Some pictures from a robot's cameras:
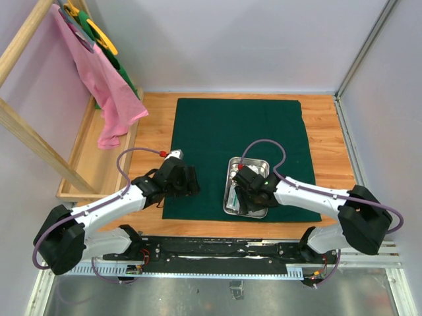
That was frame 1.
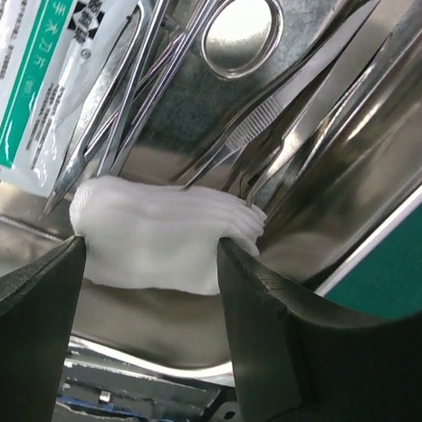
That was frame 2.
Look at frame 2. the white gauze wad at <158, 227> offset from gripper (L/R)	right by 4 mm
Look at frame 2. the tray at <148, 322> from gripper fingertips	34 mm
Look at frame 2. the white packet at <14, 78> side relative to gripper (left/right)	left
